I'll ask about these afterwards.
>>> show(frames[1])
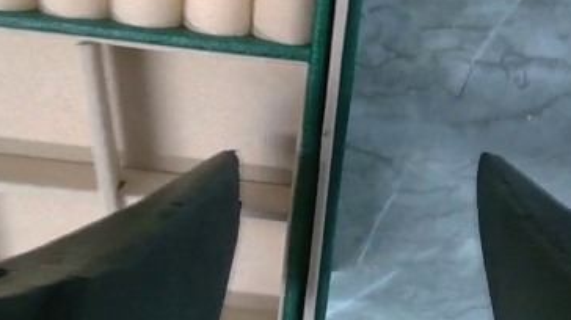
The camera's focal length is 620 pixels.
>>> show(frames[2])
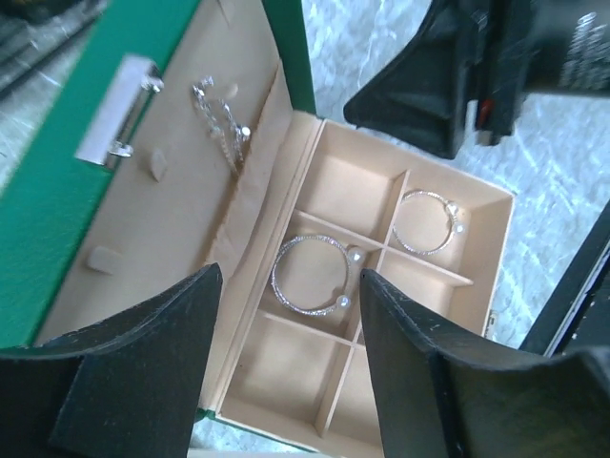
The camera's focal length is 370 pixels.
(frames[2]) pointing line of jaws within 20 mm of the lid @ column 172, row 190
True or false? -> false
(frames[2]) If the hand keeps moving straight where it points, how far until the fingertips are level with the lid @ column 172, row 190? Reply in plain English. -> The lid @ column 172, row 190: 33 mm.
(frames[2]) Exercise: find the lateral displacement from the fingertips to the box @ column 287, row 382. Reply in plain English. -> About 7 mm to the left, I think.
